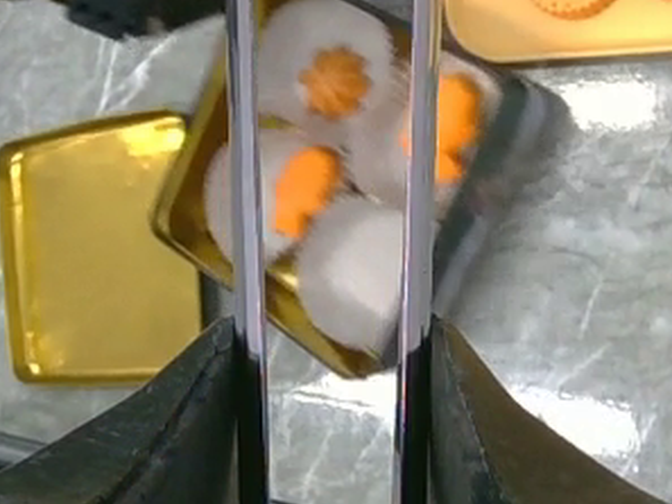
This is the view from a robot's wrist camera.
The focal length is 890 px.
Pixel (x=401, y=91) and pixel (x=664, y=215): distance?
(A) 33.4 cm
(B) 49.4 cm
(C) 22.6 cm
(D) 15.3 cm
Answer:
(D)
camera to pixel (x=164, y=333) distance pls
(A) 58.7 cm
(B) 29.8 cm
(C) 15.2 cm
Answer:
(A)
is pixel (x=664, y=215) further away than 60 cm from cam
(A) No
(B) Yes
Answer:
(A)
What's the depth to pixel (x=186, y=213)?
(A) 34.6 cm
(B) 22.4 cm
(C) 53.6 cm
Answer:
(C)
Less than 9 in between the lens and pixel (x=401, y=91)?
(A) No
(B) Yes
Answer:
(A)
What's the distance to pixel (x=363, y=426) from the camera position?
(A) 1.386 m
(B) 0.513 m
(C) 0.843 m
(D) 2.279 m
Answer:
(B)
